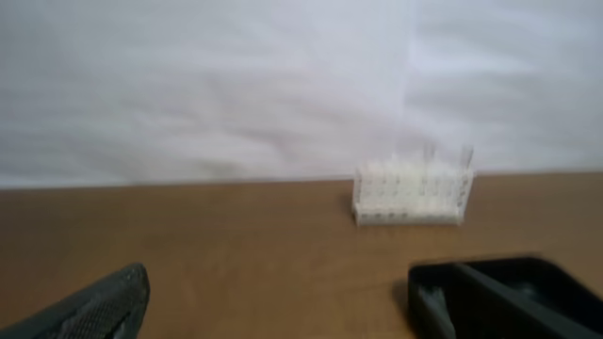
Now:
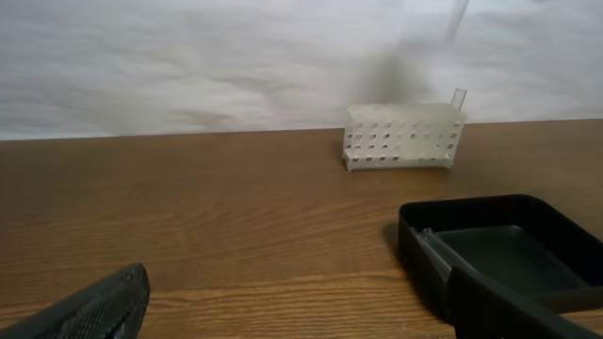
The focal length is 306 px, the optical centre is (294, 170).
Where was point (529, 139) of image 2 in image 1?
[537, 193]
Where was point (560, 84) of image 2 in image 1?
[564, 138]
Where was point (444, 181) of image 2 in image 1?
[453, 237]
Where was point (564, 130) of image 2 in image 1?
[573, 184]
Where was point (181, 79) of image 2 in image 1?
[196, 132]
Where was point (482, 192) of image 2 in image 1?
[493, 250]
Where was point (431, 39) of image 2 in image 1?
[436, 96]
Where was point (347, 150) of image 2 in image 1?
[356, 205]
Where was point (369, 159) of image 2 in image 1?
[379, 215]
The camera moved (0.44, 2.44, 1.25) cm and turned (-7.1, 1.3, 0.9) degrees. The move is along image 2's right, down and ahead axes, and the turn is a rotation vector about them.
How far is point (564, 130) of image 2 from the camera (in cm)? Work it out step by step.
Match in image 1: (573, 184)
Lens distortion: small
Without the rotation = (573, 184) rotated by (7.1, -1.3, -0.9) degrees = (561, 142)
Shift in y = 142 - 130 = 12 px
Pixels from centre = 142 - 170 = -28 px
Depth = (focal length * move down - pixels from centre * move ahead) / shift = (306 * 2.44 - (-28) * 1.25) / 12 = (746.64 - (-35)) / 12 = 781.64 / 12 = 65.1 cm
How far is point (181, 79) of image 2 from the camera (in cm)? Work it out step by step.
Match in image 1: (196, 132)
Lens distortion: small
Without the rotation = (196, 132) rotated by (7.1, -1.3, -0.9) degrees = (185, 94)
Shift in y = 94 - 79 = 15 px
Pixels from centre = 94 - 170 = -76 px
Depth = (focal length * move down - pixels from centre * move ahead) / shift = (306 * 2.44 - (-76) * 1.25) / 15 = (746.64 - (-95)) / 15 = 841.64 / 15 = 56.1 cm
